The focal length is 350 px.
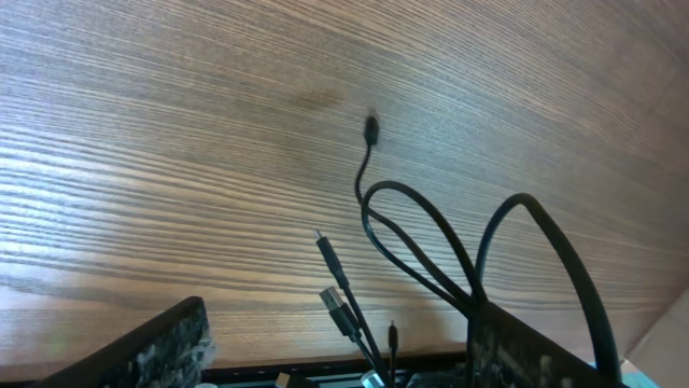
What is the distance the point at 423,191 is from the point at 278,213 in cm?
14.3

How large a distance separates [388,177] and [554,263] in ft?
1.066

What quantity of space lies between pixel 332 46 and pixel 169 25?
0.350 feet

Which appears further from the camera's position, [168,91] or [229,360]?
[229,360]

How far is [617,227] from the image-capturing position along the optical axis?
1.632ft

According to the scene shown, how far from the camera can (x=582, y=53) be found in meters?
0.329

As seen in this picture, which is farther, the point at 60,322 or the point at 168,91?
the point at 60,322

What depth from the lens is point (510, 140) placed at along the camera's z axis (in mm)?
352

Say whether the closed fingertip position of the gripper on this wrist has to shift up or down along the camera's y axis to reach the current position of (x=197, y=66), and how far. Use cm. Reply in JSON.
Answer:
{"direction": "up", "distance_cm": 11.9}

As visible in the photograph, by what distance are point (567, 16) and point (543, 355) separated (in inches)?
13.56

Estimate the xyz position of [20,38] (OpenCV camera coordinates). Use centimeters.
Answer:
(-18.3, -8.9, 19.6)

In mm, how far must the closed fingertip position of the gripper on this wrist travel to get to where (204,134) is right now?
203

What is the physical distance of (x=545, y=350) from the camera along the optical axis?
0.066 metres

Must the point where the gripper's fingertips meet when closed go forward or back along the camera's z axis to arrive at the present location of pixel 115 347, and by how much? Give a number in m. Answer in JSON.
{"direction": "back", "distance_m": 0.031}

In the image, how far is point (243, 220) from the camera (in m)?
0.297

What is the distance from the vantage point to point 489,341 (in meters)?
0.085

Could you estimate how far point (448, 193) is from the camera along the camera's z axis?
1.176 feet

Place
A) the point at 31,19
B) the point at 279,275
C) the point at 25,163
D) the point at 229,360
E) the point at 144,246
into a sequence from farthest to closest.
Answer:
the point at 229,360
the point at 279,275
the point at 144,246
the point at 25,163
the point at 31,19

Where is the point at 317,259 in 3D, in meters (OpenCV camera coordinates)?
(-0.028, 0.063, 0.343)

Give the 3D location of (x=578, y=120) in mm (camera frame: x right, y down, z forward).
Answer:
(250, -80, 371)

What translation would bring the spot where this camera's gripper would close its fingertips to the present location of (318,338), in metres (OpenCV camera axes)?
(-0.030, 0.131, 0.305)

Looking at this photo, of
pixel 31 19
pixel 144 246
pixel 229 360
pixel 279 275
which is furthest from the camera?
pixel 229 360

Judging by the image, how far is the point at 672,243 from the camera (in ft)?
1.886

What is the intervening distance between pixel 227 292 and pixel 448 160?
0.245 m

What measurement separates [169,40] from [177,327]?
20.4cm

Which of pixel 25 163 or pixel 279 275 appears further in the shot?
pixel 279 275

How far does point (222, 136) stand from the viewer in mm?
258
